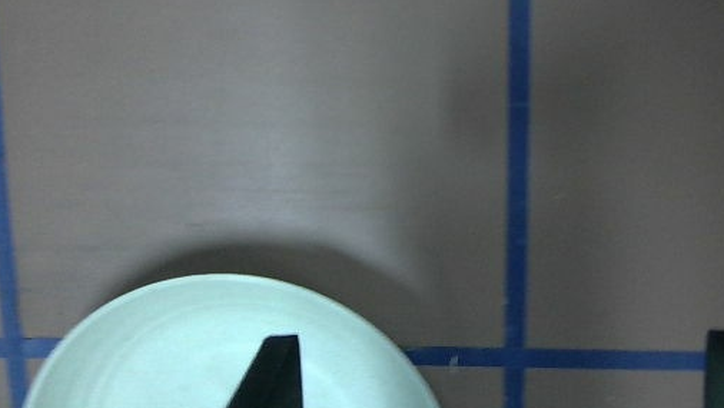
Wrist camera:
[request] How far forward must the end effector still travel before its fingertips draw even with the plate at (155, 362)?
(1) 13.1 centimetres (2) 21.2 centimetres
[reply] (1)
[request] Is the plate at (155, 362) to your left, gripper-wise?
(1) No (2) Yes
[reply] (2)
